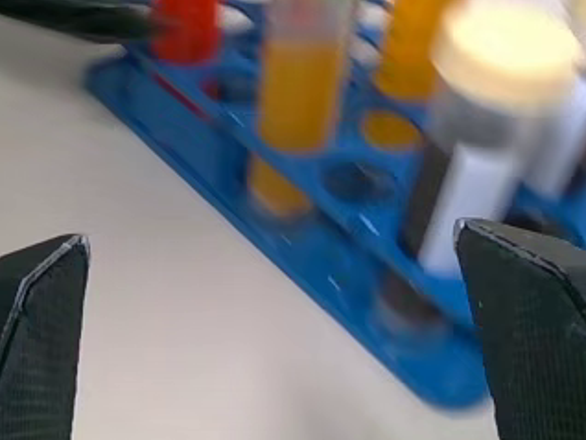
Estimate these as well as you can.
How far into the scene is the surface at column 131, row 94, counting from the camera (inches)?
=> 12.7 inches
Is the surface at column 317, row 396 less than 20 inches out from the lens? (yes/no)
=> Yes
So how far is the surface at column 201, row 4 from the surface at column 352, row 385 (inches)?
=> 6.4 inches
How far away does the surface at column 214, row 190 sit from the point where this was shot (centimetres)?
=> 29.0 centimetres
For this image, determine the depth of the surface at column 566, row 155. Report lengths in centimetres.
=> 25.7 centimetres
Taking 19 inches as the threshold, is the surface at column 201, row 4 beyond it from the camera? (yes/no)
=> No
